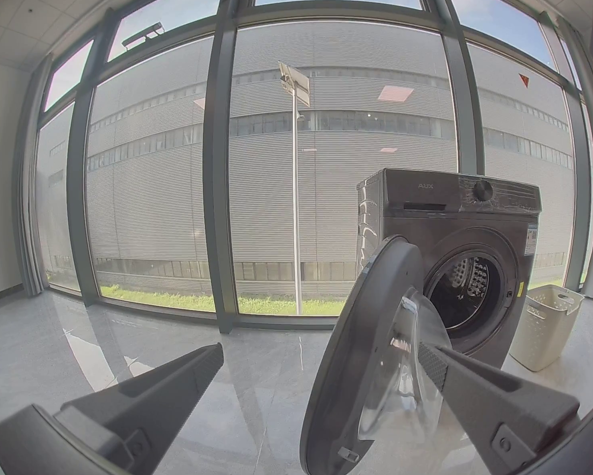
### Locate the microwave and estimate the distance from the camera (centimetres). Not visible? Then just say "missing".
missing

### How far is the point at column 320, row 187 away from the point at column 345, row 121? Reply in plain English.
The distance is about 39.4 cm.

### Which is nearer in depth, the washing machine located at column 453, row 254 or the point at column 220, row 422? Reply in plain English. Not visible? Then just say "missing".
The washing machine located at column 453, row 254 is the nearer one.

